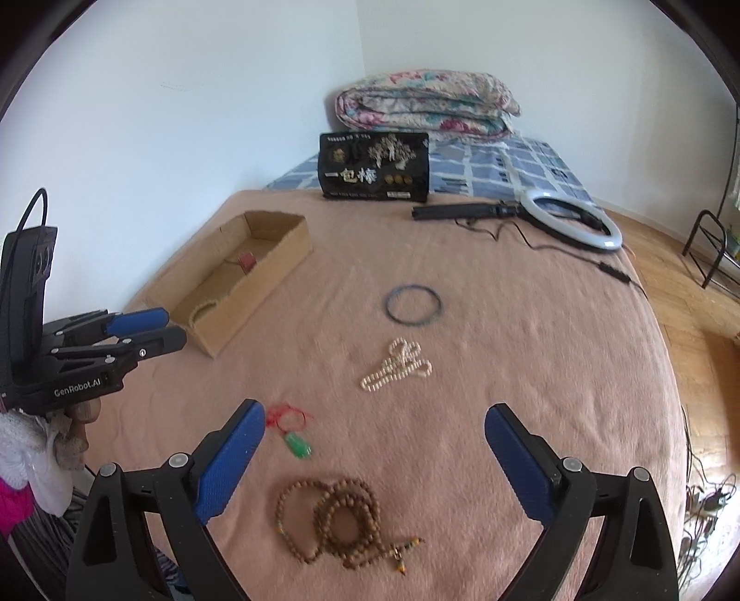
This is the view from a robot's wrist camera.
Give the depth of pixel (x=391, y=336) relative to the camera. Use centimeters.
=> Roughly 32.9cm
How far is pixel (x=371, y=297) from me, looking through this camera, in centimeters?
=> Roughly 37.5cm
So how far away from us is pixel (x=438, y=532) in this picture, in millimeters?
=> Roughly 185mm
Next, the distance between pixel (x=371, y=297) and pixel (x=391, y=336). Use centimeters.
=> Roughly 7.1cm
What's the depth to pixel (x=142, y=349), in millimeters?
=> Roughly 142mm
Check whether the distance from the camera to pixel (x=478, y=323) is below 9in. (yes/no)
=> No
